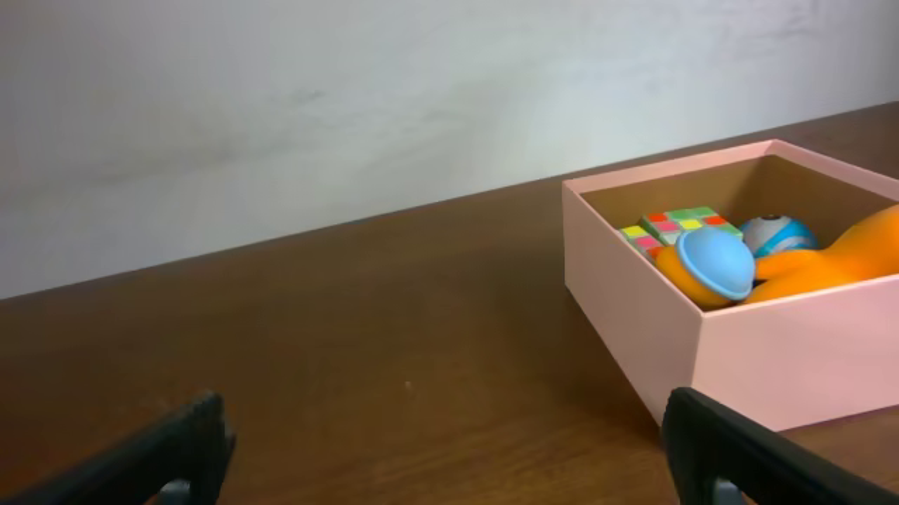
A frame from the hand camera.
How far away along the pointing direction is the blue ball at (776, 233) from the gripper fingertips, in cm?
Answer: About 24.1 centimeters.
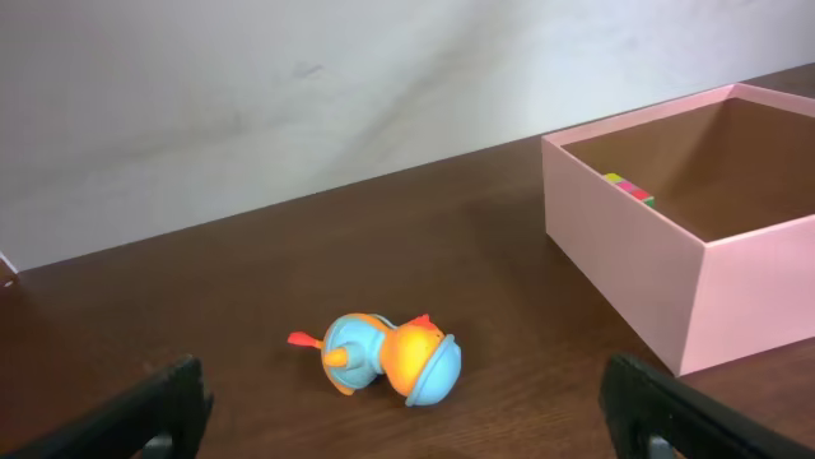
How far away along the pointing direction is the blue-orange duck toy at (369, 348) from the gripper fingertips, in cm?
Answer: About 14.3 centimeters.
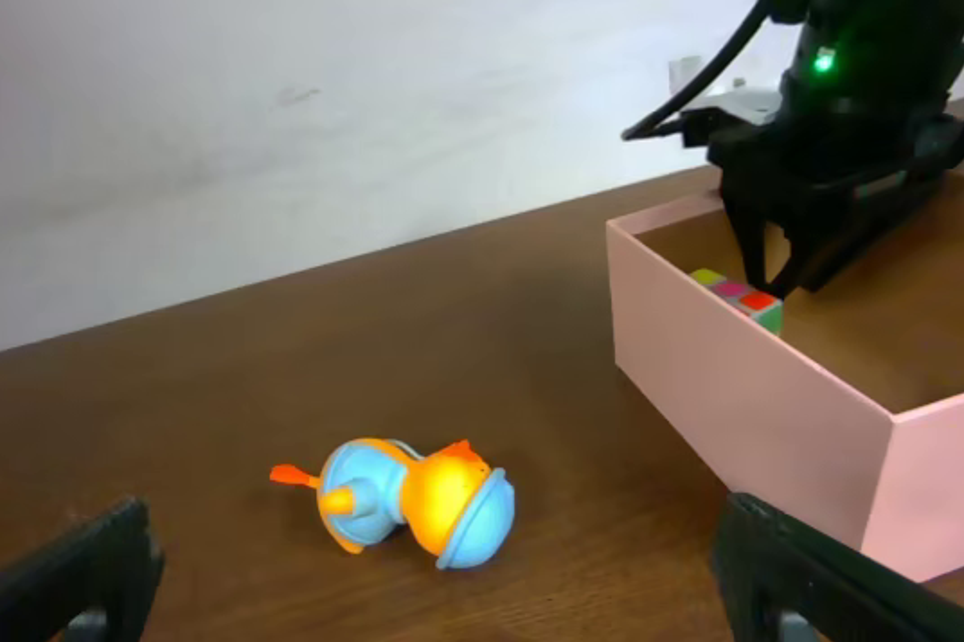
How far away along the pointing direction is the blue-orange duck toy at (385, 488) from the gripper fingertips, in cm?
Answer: About 14.3 centimeters.
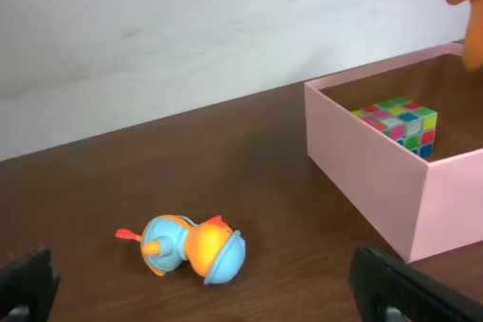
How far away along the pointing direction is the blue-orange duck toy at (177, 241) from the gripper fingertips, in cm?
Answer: About 14.3 centimeters.
